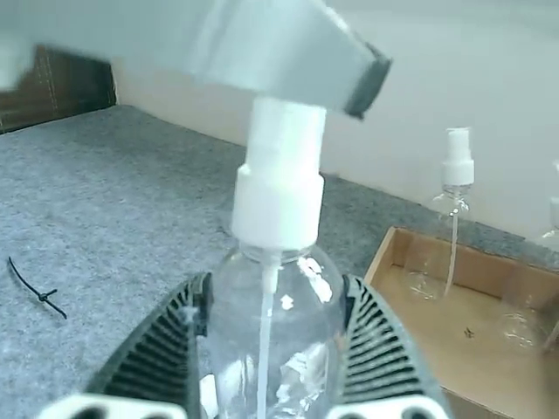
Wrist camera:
Input: Between the surface at (282, 216) and the surface at (73, 109), how much farther out is the latter?
(A) 108.1 cm (B) 59.2 cm
Output: (B) 59.2 cm
Input: What's the 3D distance the surface at (414, 305) to the surface at (466, 104)?
(A) 46.0 cm (B) 22.7 cm
Output: (B) 22.7 cm
Input: How far from the surface at (282, 216) is the surface at (72, 316)?
(A) 27.7 cm (B) 13.6 cm
Output: (A) 27.7 cm
Input: The surface at (466, 104) — depth?
(A) 42.0 cm (B) 131.8 cm (C) 233.5 cm (D) 74.4 cm
Output: (A) 42.0 cm
Input: How far is the surface at (73, 109) away from the surface at (125, 276)?
(A) 47.5 cm (B) 21.6 cm (C) 32.0 cm
Output: (A) 47.5 cm
Input: Estimate the distance from the camera to the surface at (414, 305).
(A) 18.0 cm (B) 33.4 cm (C) 61.9 cm
Output: (B) 33.4 cm
Input: Say the depth of the surface at (72, 316).
(A) 56.3 cm (B) 30.4 cm
Output: (B) 30.4 cm
